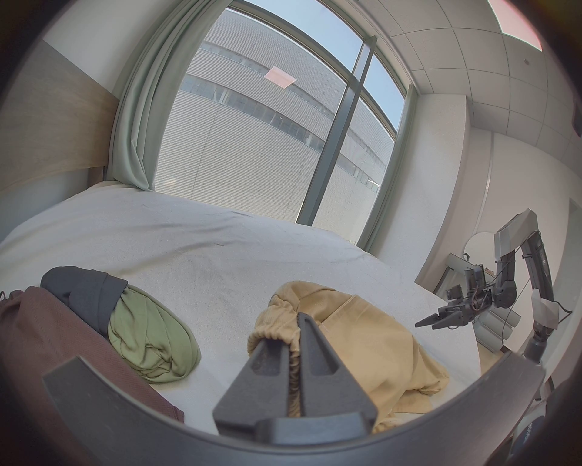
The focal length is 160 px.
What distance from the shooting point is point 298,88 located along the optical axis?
1.04m

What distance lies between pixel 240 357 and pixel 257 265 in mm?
285

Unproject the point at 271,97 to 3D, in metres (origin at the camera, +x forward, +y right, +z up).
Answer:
(0.986, -0.147, 1.065)

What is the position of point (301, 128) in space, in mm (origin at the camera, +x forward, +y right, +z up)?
(1220, 93, 923)

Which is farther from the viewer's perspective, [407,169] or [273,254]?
[407,169]

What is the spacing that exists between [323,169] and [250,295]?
136.6 cm

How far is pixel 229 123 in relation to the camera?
3.046ft

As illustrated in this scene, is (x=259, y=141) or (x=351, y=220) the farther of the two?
(x=351, y=220)

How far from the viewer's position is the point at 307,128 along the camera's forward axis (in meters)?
1.25

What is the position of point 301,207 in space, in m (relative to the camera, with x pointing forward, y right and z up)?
(1.552, 0.106, 0.260)

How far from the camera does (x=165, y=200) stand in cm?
67.2

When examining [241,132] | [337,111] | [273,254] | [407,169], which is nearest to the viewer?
[273,254]

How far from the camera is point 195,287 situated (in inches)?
10.86

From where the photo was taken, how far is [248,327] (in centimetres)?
24.2

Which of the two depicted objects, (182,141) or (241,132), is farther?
(241,132)

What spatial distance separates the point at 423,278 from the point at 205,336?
253.9cm

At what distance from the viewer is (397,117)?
5.464 ft

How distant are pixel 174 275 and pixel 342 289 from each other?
0.48 m

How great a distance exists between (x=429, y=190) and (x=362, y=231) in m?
1.00

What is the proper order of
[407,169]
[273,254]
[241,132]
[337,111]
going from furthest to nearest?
[407,169]
[337,111]
[241,132]
[273,254]

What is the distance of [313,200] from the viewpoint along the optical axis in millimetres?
1460

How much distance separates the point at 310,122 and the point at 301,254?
1236 mm

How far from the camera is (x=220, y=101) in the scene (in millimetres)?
823
